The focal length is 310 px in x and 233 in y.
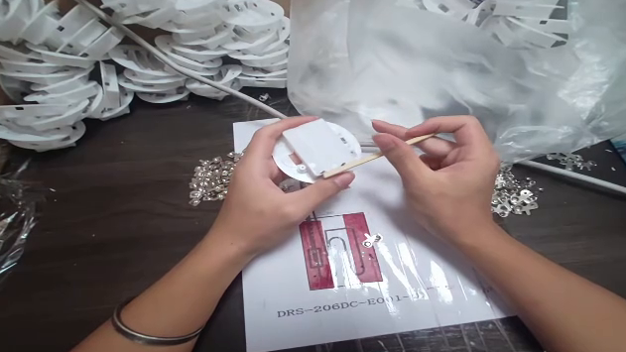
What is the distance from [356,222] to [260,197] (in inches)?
4.13

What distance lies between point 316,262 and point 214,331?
102 millimetres

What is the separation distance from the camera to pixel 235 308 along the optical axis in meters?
0.241

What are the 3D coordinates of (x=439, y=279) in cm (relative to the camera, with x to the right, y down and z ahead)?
(10.4, 11.2, 24.2)

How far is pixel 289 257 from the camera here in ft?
0.864

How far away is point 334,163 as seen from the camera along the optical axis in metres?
0.230

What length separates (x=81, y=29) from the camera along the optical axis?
1.029 feet

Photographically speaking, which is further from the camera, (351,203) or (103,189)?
(103,189)

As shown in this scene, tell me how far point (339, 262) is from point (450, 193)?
4.66 inches

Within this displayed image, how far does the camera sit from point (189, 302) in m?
0.202

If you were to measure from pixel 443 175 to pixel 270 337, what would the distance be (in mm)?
202

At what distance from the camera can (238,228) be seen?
8.44 inches

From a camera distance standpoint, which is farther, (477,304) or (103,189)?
(103,189)

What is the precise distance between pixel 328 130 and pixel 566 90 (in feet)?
0.710

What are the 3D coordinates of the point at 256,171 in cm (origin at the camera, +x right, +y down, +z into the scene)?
(-3.9, -0.3, 22.0)

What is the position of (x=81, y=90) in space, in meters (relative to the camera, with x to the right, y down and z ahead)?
(-0.238, -0.116, 0.344)

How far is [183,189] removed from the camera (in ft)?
1.026

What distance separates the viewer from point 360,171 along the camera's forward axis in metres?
0.305

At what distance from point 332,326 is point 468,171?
18.1 cm

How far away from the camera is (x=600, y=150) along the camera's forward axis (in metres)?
0.311
